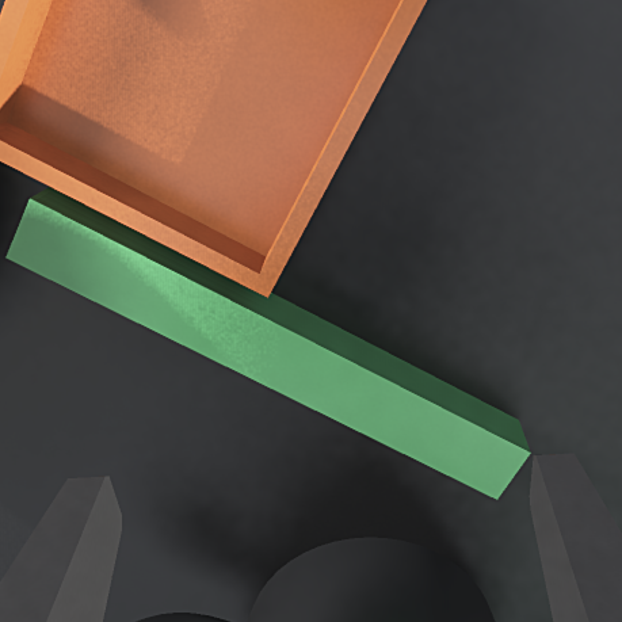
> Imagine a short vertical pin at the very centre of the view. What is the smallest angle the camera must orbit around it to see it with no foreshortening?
70 deg
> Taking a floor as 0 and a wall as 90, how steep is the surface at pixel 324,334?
90 deg
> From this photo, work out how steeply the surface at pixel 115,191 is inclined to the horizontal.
89 deg
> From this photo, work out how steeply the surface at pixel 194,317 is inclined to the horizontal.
0 deg
